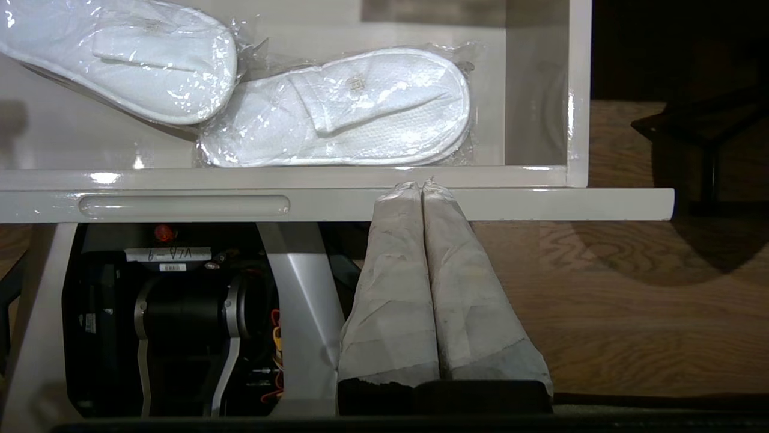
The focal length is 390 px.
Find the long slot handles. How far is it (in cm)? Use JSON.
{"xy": [182, 205], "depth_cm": 21.3}
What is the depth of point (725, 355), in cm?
82.1
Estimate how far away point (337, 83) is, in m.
0.36
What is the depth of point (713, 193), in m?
0.76
